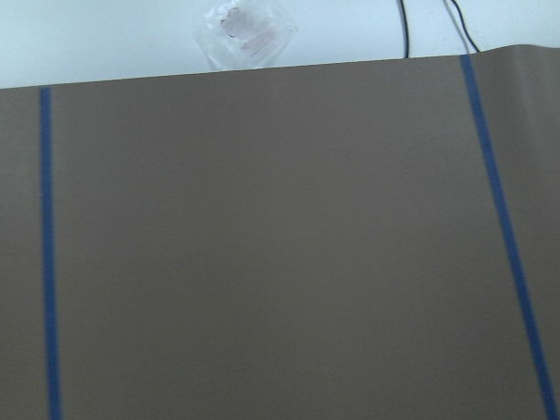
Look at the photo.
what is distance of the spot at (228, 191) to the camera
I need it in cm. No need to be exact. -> 38 cm
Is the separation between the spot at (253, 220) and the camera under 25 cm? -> no
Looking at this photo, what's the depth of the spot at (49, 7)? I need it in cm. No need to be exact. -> 53 cm
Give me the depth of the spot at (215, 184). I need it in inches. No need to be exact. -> 15 in
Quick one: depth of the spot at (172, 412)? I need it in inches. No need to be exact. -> 13 in
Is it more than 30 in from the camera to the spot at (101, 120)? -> no
